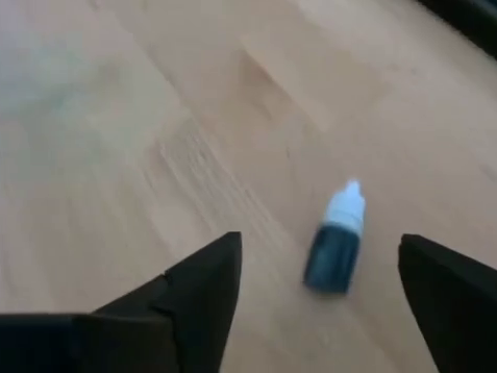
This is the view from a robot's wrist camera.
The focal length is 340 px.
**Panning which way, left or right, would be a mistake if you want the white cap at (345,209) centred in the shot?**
left

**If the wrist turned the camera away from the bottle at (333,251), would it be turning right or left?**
left

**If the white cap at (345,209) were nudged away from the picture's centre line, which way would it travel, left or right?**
right

